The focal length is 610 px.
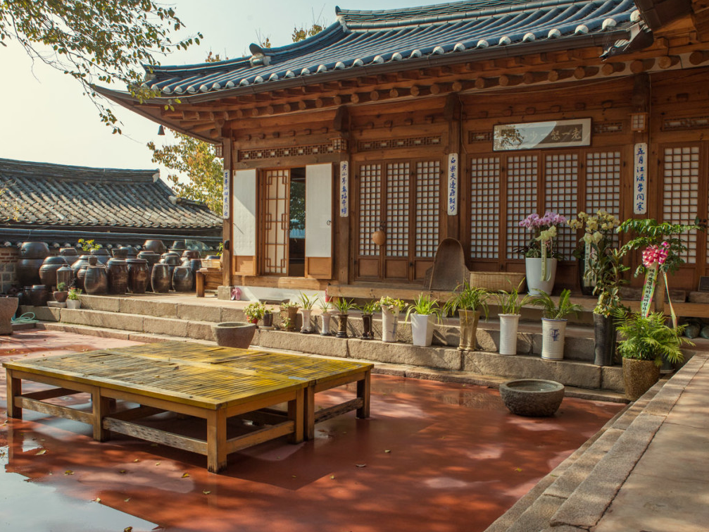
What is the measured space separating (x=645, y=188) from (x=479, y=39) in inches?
111

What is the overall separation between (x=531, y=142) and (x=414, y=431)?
5062mm

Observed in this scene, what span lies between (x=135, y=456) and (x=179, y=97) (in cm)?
730

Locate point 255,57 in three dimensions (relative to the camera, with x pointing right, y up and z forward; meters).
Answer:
(-1.82, 3.85, 11.55)

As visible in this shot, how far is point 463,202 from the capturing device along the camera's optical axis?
8.80 m

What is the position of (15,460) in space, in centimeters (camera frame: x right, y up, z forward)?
(-222, -127, 404)

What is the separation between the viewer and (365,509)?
3217mm

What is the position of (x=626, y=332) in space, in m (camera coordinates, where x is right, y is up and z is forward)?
(2.56, -0.63, 5.66)

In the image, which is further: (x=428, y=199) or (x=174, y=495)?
(x=428, y=199)

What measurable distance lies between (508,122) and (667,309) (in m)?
3.31

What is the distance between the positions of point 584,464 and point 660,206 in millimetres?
5245

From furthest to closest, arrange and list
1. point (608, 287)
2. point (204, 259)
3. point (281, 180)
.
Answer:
point (204, 259)
point (281, 180)
point (608, 287)

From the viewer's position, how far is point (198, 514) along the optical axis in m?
3.16

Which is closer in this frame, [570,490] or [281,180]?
[570,490]

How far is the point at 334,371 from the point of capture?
4818 millimetres

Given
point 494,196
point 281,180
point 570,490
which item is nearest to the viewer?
point 570,490

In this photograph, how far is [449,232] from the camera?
8880 millimetres

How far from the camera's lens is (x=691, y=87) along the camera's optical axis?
7.25 meters

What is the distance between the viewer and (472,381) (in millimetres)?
6479

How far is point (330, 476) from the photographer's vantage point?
374cm

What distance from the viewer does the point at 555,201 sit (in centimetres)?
820

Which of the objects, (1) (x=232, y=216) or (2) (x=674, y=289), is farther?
(1) (x=232, y=216)

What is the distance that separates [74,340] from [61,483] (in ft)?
21.9
